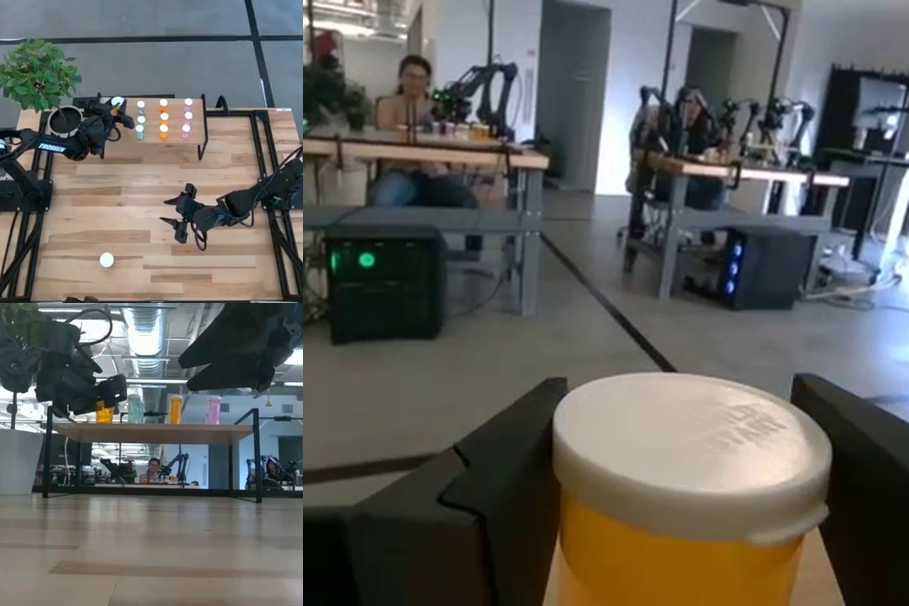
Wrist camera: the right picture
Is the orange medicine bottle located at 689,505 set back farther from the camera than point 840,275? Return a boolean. false
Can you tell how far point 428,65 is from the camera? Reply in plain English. Point 428,65 sits 304 centimetres from the camera.
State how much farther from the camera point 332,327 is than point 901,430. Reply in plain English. The depth gap between point 901,430 and the farther point 332,327 is 236 centimetres.
